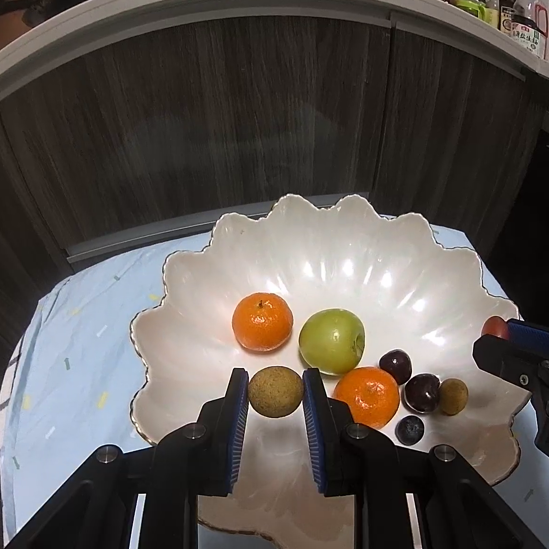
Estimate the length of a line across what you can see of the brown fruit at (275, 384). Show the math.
Physical size ≈ 2.2 cm
Edge pixels: (275, 365), (275, 418)
Size in the image = 418 − 365 = 53 px
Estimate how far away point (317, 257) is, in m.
0.273
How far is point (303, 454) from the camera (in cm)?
18.3
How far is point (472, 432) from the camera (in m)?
0.158
